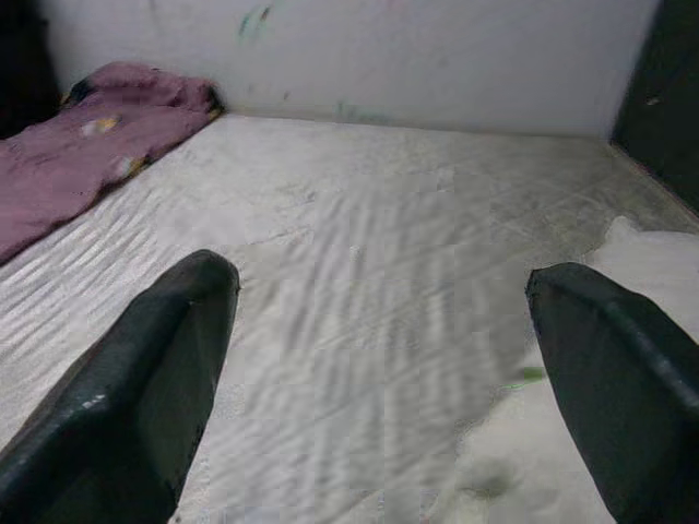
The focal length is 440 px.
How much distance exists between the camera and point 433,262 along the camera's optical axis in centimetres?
78.3

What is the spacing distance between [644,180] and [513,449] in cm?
101.2

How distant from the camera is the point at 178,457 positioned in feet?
0.24

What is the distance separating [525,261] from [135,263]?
0.68 meters

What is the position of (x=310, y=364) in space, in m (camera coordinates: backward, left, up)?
(-0.579, 0.050, -0.136)

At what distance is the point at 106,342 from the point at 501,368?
1.927 ft

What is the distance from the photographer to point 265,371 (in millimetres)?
567

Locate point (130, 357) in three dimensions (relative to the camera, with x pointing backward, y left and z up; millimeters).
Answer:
(-61, 30, -13)

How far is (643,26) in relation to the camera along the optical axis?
1.19 m

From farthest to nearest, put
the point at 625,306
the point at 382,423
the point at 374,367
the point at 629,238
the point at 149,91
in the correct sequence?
the point at 149,91, the point at 629,238, the point at 374,367, the point at 382,423, the point at 625,306

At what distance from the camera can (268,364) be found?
57.8 centimetres

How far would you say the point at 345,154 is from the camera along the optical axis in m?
1.20

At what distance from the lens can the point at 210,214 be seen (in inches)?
35.66

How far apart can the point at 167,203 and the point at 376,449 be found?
70.2cm

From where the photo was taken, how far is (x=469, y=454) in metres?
0.41

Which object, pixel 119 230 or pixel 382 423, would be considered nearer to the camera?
pixel 382 423

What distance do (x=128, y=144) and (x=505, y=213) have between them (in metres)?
0.94

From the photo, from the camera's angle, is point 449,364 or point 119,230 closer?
point 449,364

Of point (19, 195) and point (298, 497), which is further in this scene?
point (19, 195)

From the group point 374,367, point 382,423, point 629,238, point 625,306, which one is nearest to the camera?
point 625,306

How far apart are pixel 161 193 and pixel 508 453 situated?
2.868 feet

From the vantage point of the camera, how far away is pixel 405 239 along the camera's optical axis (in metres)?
0.84

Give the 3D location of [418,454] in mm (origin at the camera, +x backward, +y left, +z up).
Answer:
(-477, -75, -209)
